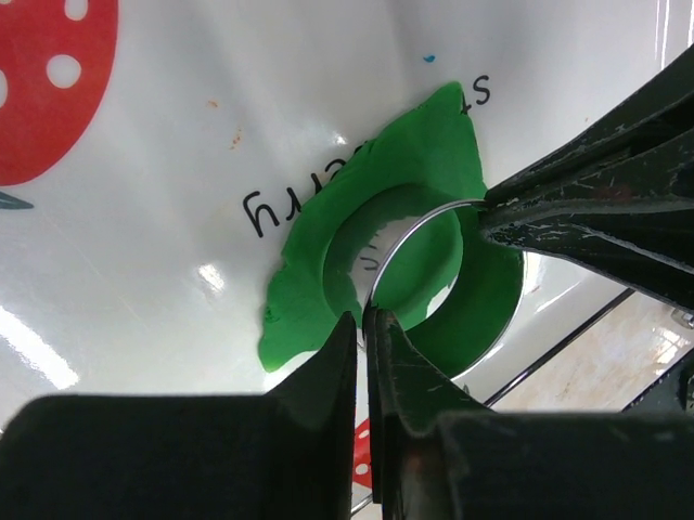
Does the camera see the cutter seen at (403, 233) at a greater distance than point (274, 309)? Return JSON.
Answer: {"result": false}
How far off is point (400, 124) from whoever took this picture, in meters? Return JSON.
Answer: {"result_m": 0.17}
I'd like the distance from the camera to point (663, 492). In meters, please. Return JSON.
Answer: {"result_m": 0.03}
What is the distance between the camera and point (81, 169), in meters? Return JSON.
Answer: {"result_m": 0.13}
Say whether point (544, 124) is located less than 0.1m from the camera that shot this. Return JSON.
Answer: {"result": false}
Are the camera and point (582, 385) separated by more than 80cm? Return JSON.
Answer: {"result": false}
